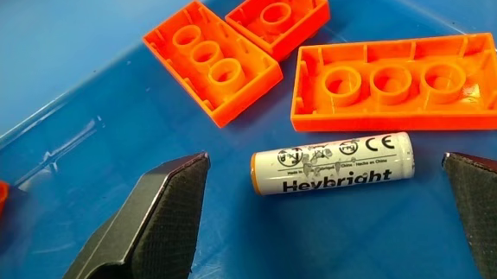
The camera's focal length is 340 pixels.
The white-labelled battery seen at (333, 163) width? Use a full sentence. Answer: The real-world width of the white-labelled battery seen at (333, 163) is close to 1.4 cm.
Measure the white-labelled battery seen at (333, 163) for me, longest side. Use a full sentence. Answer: The span of the white-labelled battery seen at (333, 163) along its longest direction is 4.8 cm.
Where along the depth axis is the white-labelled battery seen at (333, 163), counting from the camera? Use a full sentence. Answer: Seen from the camera, the white-labelled battery seen at (333, 163) lies at a depth of 10.3 cm.
